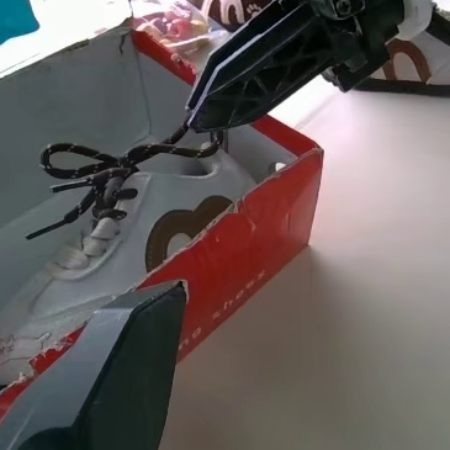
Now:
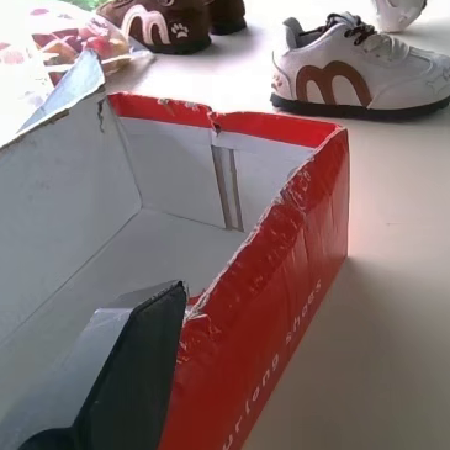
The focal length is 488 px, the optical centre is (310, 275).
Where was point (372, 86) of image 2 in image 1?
[432, 63]
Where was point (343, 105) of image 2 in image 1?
[403, 80]
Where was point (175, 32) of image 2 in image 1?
[250, 12]
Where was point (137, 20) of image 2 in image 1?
[216, 1]
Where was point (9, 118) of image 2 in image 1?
hidden
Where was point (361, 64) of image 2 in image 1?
[423, 42]
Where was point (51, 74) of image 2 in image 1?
hidden
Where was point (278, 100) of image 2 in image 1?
hidden
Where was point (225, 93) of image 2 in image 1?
hidden
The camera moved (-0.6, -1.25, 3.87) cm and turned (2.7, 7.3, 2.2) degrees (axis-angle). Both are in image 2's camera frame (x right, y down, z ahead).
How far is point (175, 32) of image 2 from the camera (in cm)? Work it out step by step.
In image 1: (250, 12)
Lens distortion: small
Without the rotation = (250, 12) rotated by (-2.7, -7.3, -2.2) degrees = (178, 38)
Disparity in y = 38 - 32 = 6 px, too small to triangulate
Depth ≈ 51.9 cm
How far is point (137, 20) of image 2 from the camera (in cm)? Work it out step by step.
In image 1: (216, 1)
Lens distortion: too large to triangulate
Depth ≈ 52.4 cm
